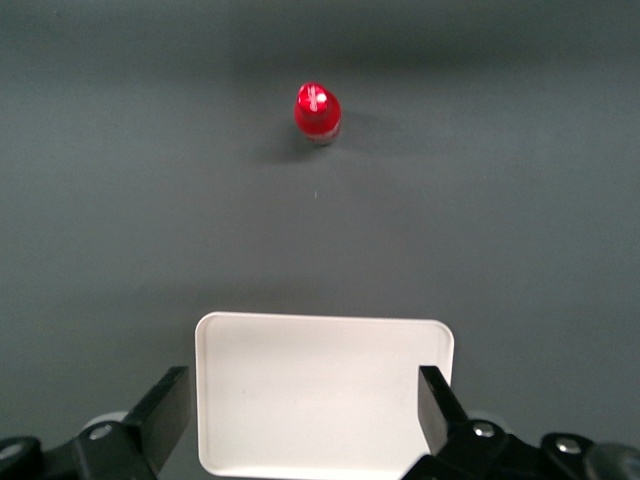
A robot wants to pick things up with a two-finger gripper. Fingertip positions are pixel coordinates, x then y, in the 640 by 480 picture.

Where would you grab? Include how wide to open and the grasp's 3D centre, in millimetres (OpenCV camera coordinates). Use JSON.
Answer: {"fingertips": [[285, 117], [342, 107]], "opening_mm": 59, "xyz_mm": [-11, -128, 385]}

